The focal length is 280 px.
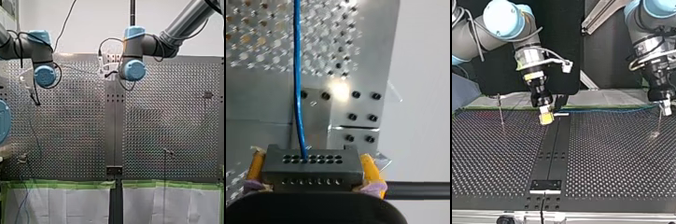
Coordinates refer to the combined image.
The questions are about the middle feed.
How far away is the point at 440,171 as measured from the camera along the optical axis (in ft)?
1.56

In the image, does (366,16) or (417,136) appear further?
(417,136)

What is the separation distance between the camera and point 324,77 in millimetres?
365

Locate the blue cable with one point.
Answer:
[297,93]

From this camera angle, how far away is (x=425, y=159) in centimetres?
46.1

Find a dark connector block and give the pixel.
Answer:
(311,173)

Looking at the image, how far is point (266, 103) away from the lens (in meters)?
0.35

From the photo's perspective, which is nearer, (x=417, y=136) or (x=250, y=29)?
(x=250, y=29)

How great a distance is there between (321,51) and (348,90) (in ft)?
0.20

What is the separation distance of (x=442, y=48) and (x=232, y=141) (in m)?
0.32

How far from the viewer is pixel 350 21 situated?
14.29 inches

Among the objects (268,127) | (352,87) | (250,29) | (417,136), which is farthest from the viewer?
(417,136)

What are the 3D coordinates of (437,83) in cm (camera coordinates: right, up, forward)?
(14.6, 4.2, 43.6)

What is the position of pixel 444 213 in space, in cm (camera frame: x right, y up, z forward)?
(17.6, -17.0, 48.8)

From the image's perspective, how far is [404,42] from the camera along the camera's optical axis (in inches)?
16.13

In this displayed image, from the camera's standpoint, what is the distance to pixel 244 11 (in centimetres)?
32.6

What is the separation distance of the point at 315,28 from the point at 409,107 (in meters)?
0.18

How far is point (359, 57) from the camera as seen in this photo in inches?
14.73

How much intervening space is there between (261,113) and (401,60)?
0.686 ft
